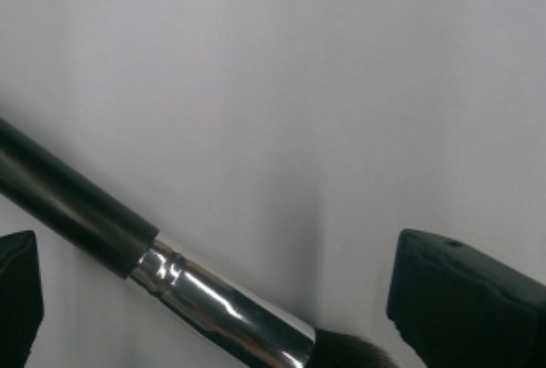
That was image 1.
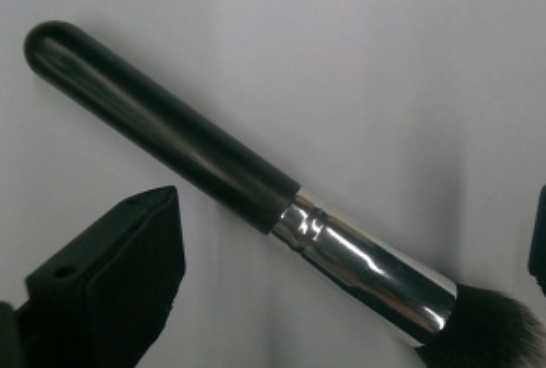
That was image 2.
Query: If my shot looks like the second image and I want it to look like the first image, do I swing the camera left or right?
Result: right
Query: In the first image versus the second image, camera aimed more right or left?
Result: right
